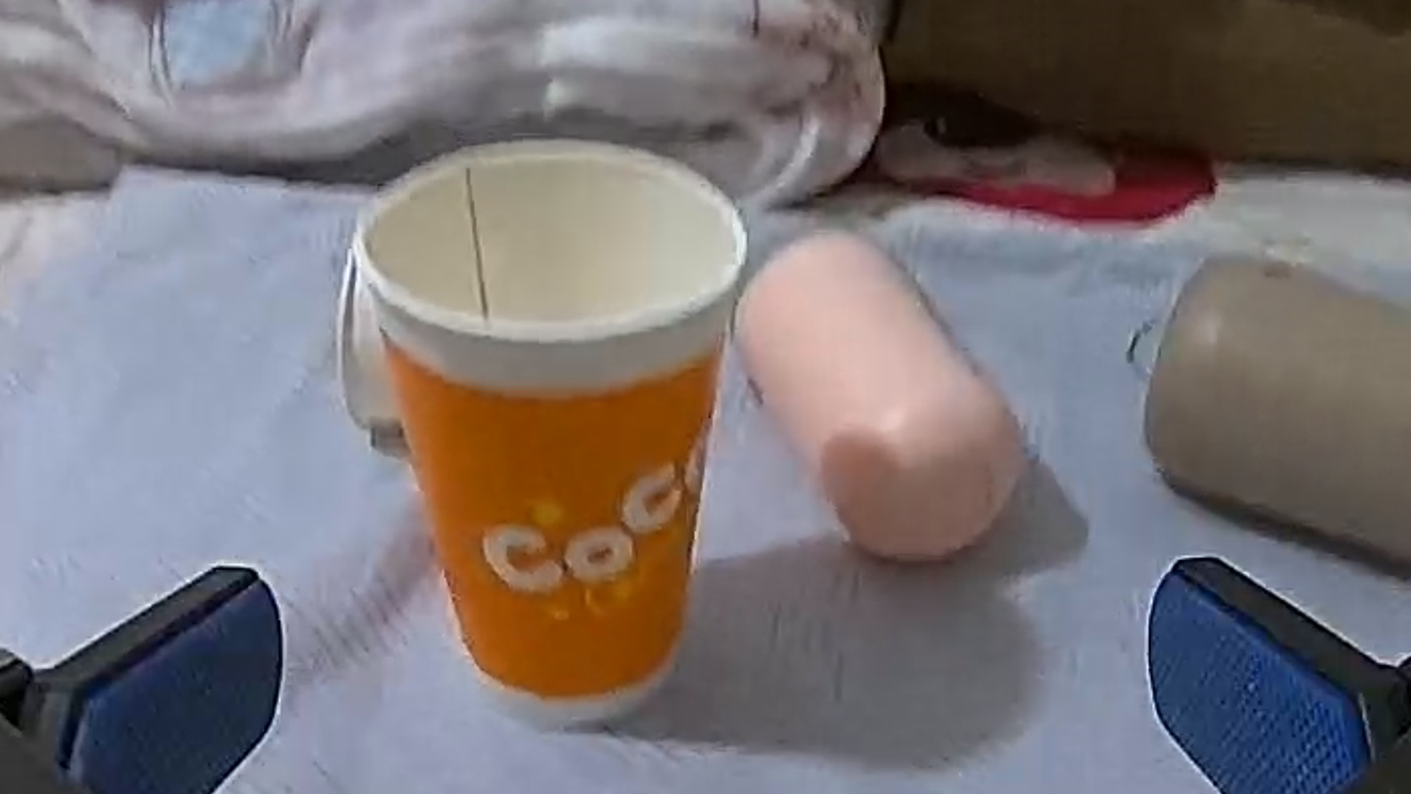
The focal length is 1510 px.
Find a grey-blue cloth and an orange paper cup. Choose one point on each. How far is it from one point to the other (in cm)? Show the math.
Grey-blue cloth: at (885, 780), depth ≈ 36.8 cm
Orange paper cup: at (558, 479), depth ≈ 33.1 cm
Offset in the image plane ≈ 11.6 cm
Depth offset = 36.8 − 33.1 = 3.7 cm
Distance = √(offset in the image plane² + depth offset²) = √(11.6² + 3.7²) = 12.2 cm
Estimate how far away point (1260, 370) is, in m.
0.427
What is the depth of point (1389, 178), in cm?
68.4
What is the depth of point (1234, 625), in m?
0.114
